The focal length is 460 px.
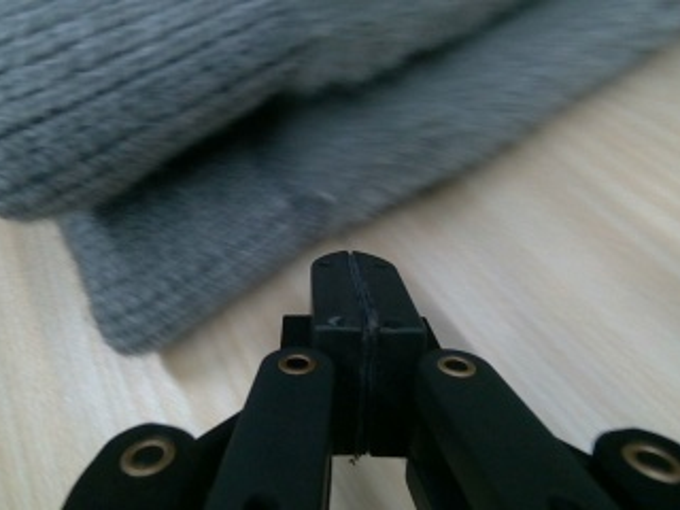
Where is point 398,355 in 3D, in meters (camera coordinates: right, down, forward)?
(0.009, 0.016, 0.074)

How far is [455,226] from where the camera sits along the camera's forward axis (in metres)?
0.133

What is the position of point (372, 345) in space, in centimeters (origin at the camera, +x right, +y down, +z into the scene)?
(0.5, 1.4, 7.4)

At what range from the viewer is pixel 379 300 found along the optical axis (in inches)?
3.23

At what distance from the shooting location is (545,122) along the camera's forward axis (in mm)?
146

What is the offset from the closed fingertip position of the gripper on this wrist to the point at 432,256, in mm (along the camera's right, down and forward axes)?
(26, -6, 17)

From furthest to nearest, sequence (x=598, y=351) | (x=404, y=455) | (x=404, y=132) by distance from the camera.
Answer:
(x=404, y=132), (x=598, y=351), (x=404, y=455)

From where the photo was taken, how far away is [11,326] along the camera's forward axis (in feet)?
0.431

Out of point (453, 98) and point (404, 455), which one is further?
point (453, 98)

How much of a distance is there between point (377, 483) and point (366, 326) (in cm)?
4.1

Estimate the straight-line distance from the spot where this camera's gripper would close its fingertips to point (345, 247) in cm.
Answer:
2.3

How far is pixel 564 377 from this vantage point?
0.373ft

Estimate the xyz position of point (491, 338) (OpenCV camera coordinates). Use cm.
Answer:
(3.8, 2.1, 11.9)

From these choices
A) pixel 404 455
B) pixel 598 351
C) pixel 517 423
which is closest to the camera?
pixel 517 423

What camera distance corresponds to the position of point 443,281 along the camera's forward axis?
127mm

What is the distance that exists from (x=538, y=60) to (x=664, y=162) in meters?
0.046

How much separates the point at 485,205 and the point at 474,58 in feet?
0.157

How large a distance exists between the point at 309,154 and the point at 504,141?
0.059 m

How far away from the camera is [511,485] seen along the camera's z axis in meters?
0.049

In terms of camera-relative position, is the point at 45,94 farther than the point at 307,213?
No

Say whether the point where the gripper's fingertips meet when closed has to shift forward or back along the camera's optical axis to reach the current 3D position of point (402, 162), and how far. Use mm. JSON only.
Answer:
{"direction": "forward", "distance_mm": 22}

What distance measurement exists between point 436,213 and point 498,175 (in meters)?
0.022

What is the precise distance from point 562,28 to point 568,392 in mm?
108

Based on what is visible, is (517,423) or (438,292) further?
(438,292)

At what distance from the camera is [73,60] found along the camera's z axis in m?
0.094

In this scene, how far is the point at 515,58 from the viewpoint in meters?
0.145

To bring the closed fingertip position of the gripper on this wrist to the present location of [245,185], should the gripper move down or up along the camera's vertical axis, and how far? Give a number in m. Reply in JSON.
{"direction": "up", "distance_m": 0.026}
